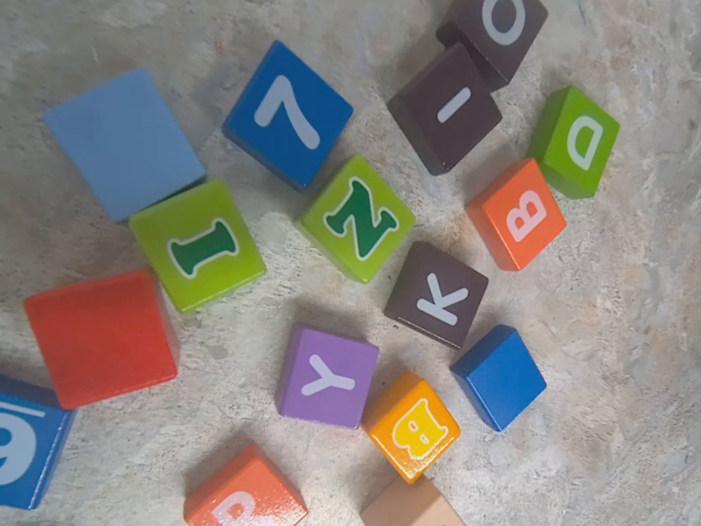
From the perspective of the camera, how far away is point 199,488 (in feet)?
0.596

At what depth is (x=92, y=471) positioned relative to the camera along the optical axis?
0.572ft

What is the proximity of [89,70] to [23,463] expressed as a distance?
0.106 metres

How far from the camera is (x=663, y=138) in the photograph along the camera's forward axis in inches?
8.93

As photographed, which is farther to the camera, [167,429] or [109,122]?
[167,429]

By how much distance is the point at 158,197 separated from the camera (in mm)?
163

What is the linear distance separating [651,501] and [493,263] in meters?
0.162

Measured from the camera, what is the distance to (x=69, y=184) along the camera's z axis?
170 mm

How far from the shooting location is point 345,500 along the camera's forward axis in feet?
0.645

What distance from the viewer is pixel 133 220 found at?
0.517 ft

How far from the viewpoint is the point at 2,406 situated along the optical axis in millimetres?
155

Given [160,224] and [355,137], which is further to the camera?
[355,137]

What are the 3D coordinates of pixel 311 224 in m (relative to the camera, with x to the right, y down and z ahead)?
(-0.011, -0.010, 0.169)

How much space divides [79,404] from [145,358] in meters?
0.019

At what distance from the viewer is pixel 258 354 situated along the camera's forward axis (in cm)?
18.6

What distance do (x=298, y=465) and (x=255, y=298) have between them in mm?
61

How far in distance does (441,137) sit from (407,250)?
40mm

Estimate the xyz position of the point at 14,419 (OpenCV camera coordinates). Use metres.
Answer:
(-0.091, 0.042, 0.155)

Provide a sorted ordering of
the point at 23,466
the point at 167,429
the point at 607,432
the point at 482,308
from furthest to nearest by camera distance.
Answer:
the point at 607,432
the point at 482,308
the point at 167,429
the point at 23,466

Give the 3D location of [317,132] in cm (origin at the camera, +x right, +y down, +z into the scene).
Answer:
(-0.9, -3.7, 17.3)

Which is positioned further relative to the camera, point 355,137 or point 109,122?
point 355,137

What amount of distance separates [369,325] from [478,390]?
49 mm

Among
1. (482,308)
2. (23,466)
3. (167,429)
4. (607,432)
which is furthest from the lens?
(607,432)
